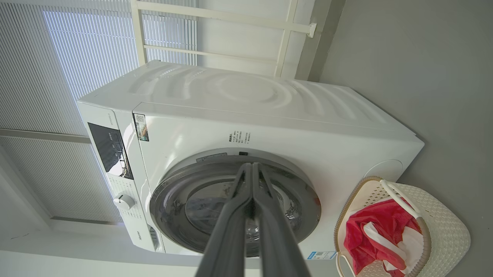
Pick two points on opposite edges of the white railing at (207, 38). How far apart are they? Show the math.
Actual size ≈ 83.3 cm
Endpoints: (135, 38), (289, 38)
Size in the image = 289 - 135 = 154 px
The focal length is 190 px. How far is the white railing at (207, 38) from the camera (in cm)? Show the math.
Depth = focal length * actual size / size in the image = 190 * 83.3 / 154 = 102.8 cm
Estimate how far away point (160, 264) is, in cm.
161.8
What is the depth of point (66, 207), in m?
1.79
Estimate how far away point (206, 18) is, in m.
1.06
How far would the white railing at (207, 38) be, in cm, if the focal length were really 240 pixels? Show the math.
Depth = focal length * actual size / size in the image = 240 * 83.3 / 154 = 129.8 cm
